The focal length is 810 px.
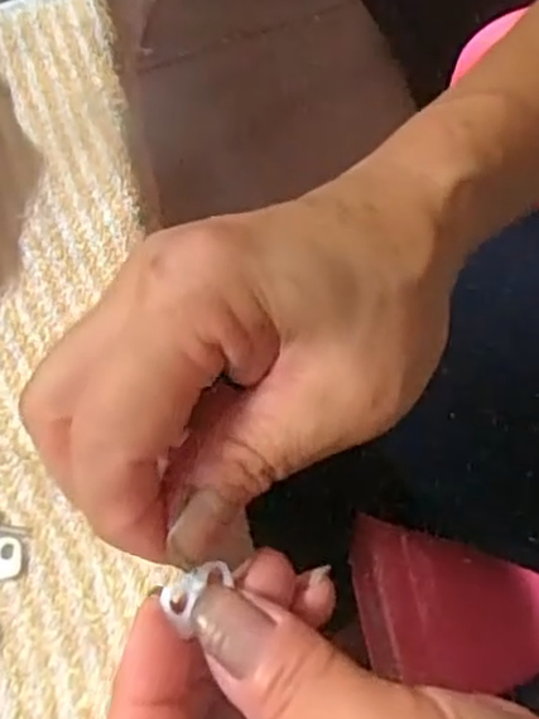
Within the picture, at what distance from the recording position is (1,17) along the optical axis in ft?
1.180

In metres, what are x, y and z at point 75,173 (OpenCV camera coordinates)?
(-0.080, -0.077, 0.328)

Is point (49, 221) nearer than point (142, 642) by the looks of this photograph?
No

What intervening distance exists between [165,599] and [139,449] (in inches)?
1.53

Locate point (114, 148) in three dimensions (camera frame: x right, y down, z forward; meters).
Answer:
(-0.065, -0.089, 0.331)

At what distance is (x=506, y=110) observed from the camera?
225 mm

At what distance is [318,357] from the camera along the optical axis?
180 millimetres

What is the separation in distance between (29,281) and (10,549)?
3.82 inches

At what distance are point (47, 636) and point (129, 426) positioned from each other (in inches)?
4.90

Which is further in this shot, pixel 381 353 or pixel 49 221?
pixel 49 221

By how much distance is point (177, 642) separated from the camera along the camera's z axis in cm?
18.9

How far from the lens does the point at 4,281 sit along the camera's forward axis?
310 millimetres

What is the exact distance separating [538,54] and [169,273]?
0.147m

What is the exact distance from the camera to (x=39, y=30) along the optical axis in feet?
1.166

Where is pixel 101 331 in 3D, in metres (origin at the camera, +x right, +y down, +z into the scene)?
(-0.039, -0.007, 0.191)

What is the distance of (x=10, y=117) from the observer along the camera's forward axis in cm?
33.8

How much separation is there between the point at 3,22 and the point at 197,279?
258 mm

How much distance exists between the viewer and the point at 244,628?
0.190 meters

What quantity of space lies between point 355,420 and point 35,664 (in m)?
0.145

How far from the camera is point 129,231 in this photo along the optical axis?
1.040ft
